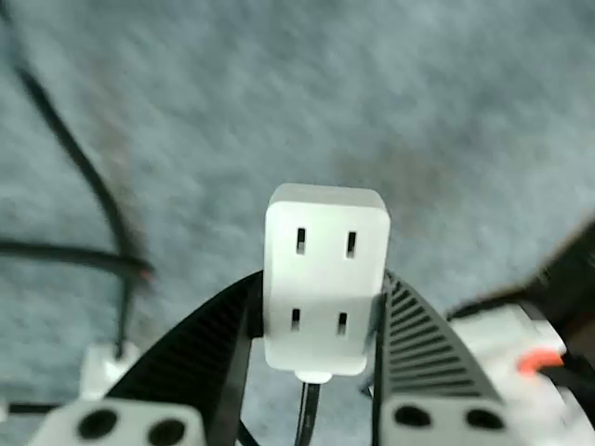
- foreground pick, the surface at (3, 163) vs the surface at (160, 312): the surface at (3, 163)
- lens-to-surface at (108, 139) distance: 114 millimetres
- the surface at (336, 414) vs the surface at (304, 42) nearer: the surface at (304, 42)
- range to the surface at (475, 88): 127 millimetres
- distance from the surface at (160, 312) to the surface at (475, 88): 138 millimetres
- the surface at (428, 98) depth estimate: 126 millimetres
- est. distance the surface at (108, 139) to the surface at (428, 98): 92 millimetres
- Euclidean distance the surface at (304, 42) to the surface at (336, 414): 238 millimetres
